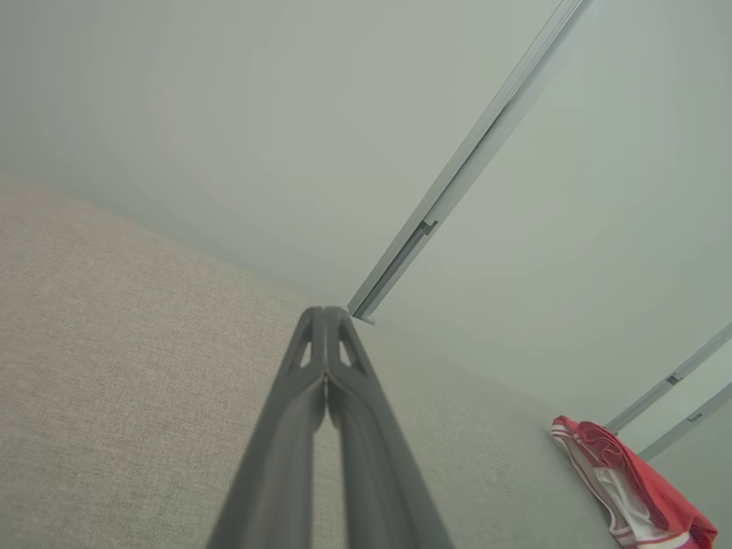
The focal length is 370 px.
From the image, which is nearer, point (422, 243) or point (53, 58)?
point (53, 58)

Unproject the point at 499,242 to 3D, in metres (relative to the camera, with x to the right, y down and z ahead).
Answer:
(0.303, -0.073, 0.885)

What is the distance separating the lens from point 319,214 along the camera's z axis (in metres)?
0.743

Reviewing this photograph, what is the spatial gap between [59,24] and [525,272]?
1.011 metres

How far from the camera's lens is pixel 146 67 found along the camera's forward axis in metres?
0.562

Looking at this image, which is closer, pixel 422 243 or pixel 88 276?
pixel 88 276

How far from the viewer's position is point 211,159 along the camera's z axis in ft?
2.117

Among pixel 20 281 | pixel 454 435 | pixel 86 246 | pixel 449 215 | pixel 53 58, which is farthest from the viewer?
pixel 449 215

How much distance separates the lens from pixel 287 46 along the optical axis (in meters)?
0.610

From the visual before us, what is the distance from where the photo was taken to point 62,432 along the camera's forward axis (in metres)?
0.183

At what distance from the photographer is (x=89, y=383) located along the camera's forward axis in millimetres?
214

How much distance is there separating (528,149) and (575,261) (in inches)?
12.66

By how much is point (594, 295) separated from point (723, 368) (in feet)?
1.726

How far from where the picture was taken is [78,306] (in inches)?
10.12

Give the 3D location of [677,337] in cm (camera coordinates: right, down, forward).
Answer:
(93.1, 18.9, 116.5)

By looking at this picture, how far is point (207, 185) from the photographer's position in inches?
26.02

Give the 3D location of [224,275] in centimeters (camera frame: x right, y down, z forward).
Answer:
(-16.7, 0.1, 42.9)

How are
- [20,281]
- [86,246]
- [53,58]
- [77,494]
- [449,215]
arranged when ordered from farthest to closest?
1. [449,215]
2. [53,58]
3. [86,246]
4. [20,281]
5. [77,494]

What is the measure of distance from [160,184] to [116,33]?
23.1cm

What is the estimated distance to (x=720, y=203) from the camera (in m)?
0.967

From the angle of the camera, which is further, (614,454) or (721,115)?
(721,115)

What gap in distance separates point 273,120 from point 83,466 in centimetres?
60.1

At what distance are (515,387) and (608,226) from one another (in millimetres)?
502
